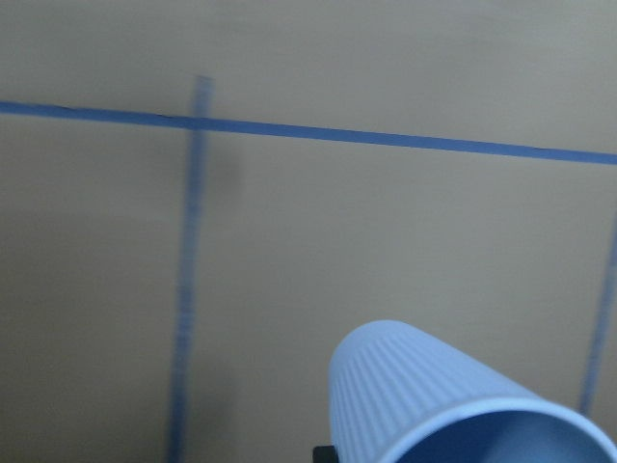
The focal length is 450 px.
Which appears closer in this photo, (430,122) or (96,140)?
(96,140)

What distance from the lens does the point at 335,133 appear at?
0.38 meters

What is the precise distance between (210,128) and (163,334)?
180 millimetres

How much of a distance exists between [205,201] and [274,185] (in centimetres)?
5.9

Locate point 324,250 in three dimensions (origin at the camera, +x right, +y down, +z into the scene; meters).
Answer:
(0.014, 0.014, 0.395)

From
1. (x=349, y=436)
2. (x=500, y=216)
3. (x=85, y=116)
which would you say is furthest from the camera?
(x=500, y=216)

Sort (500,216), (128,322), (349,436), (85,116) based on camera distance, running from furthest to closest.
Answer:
1. (500,216)
2. (128,322)
3. (85,116)
4. (349,436)

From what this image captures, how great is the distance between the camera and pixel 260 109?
37.3cm

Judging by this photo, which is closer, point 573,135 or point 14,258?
point 14,258

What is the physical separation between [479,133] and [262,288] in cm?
23.5

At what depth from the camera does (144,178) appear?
0.37 m

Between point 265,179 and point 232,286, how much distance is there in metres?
0.10

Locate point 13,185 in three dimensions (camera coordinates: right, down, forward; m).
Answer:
(-0.237, -0.039, 0.358)

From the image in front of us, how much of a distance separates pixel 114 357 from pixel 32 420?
90mm

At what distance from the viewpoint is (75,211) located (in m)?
0.37

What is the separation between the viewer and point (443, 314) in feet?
1.37

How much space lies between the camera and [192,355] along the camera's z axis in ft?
1.29

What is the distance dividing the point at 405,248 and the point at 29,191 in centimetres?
31.8

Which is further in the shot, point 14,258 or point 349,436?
point 14,258

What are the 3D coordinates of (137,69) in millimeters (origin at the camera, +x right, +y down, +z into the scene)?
(-137, -131, 357)

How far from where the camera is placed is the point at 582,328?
1.425ft

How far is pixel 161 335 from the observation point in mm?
388

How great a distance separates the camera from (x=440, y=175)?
0.40m
